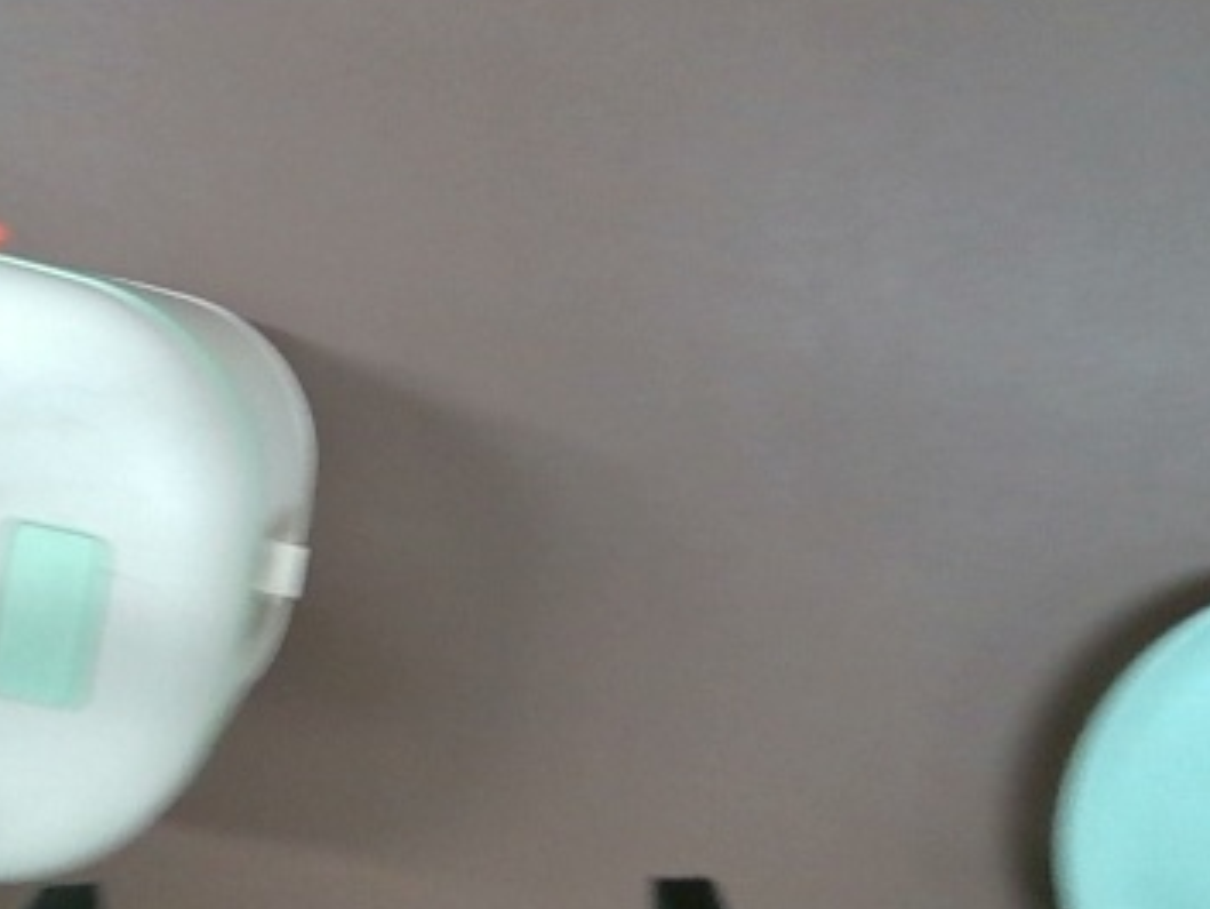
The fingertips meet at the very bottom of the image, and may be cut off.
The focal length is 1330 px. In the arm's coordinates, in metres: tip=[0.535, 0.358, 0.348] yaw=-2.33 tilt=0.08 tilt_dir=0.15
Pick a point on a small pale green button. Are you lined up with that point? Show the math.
Small pale green button: at (56, 571)
Going straight down, the gripper lands at: (512, 516)
Gap right in the image ≈ -0.102 m
Gap up in the image ≈ 0.013 m (measured parallel to the ground, though from here the point appears below the landing spot)
Image right, in the arm's axes = (cos(yaw), sin(yaw)) = (cos(-2.33), sin(-2.33)) = (-0.688, -0.725)
Image up, in the arm's axes = (-sin(yaw), cos(yaw)) = (0.725, -0.688)
Move = gap right × image right + gap up × image up = -0.102 × (-0.688, -0.725) + 0.013 × (0.725, -0.688) = (0.080, 0.065) m
New position = tip + move = (0.535, 0.358) + (0.080, 0.065) = (0.615, 0.423) m
Length of the move = √(0.080² + 0.065²) = 0.103 m
Lined up (within 0.02 m)? 0.103 ≥ 0.02, so no
